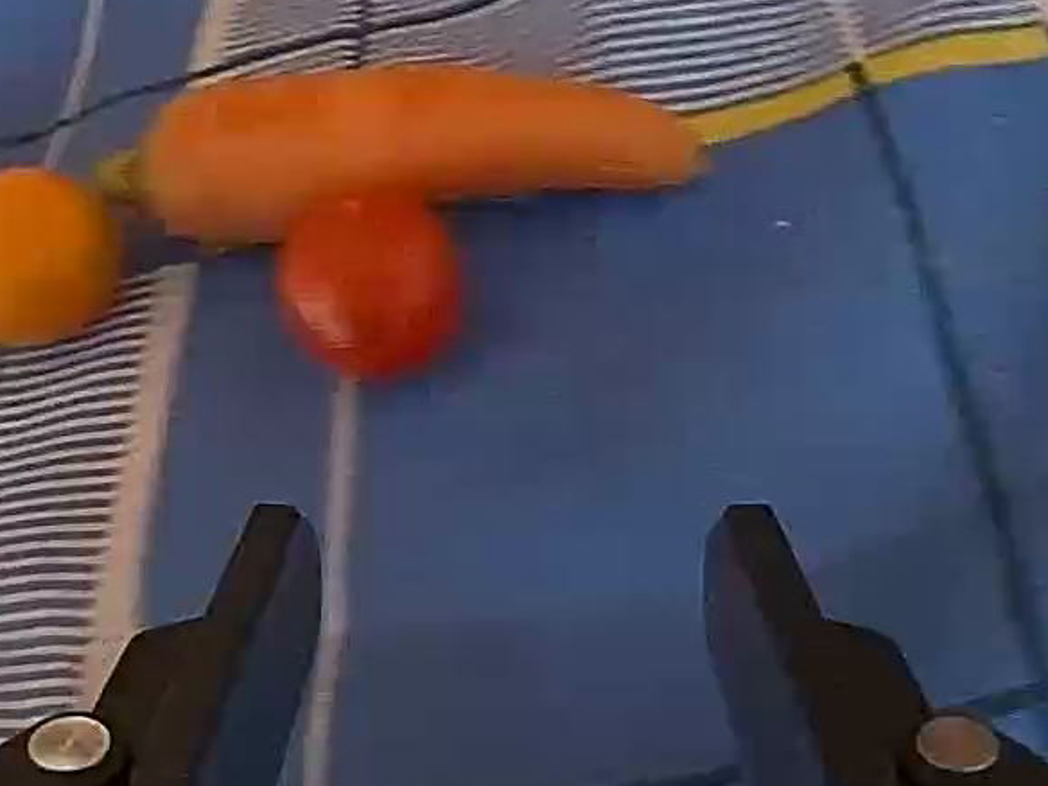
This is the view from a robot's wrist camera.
Q1. If you counted objects on each side of the photo's vertical midline, which side's count, right or left, would include the carrot?
A1. Left.

Q2. Cropping away the lower part of the picture bit by bit, which of the carrot or the small red tomato at 368,284 is the last to remain?
A2. The carrot.

